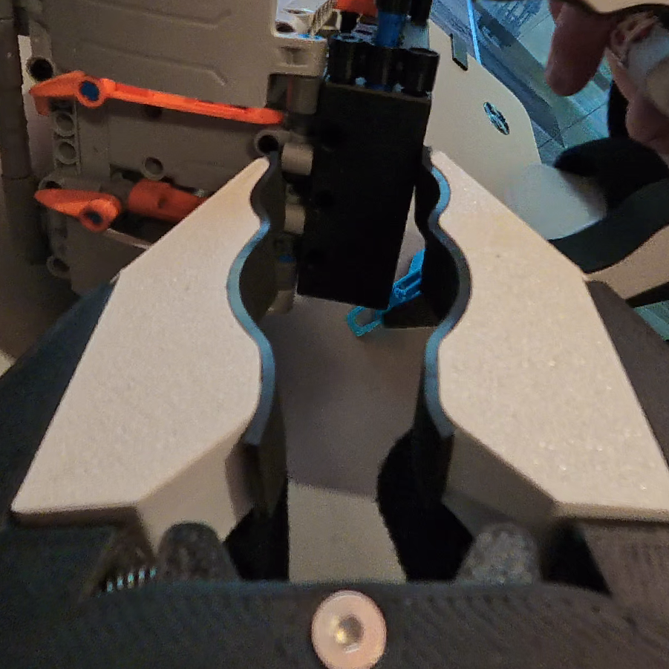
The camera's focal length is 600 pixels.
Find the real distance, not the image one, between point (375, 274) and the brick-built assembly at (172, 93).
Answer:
That's roughly 63 mm.
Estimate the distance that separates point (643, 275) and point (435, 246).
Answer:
About 97 mm.
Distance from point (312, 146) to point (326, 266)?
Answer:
Around 30 mm, point to point.
